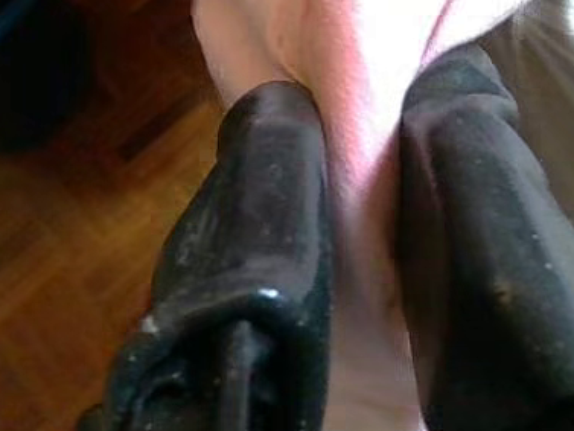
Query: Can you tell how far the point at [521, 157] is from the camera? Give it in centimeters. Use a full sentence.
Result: From the lens, the point at [521, 157] is about 6.2 cm away.
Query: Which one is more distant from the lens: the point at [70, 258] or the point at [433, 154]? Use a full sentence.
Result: Out of the point at [70, 258] and the point at [433, 154], the one further from the camera is the point at [70, 258].
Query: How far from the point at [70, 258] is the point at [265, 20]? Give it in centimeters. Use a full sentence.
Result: The actual distance between the point at [265, 20] and the point at [70, 258] is close to 82.4 cm.
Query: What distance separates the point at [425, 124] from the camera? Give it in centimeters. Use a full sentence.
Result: From the viewpoint of this photo, the point at [425, 124] is 6.7 cm away.
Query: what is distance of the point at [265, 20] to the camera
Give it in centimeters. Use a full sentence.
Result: The point at [265, 20] lies at roughly 8.4 cm from the camera.
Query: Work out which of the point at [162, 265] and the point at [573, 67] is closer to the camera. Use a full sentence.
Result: When the point at [162, 265] and the point at [573, 67] are compared by distance to the camera, the closer is the point at [162, 265].
